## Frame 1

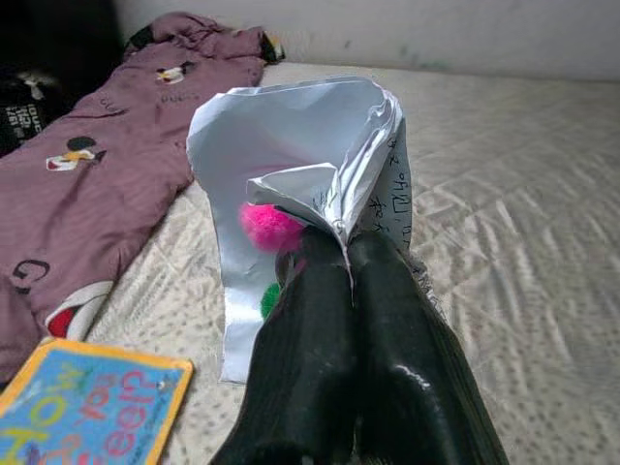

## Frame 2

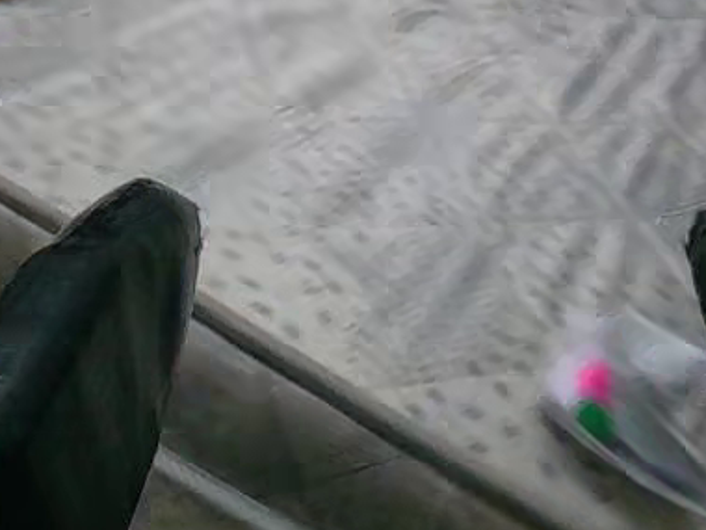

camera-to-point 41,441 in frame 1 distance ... 38.4 cm
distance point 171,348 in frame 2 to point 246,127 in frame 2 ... 36.9 cm
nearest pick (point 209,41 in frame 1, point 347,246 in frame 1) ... Point 347,246 in frame 1
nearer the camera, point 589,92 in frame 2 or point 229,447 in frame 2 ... Point 229,447 in frame 2
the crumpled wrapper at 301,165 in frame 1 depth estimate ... 11.0 cm
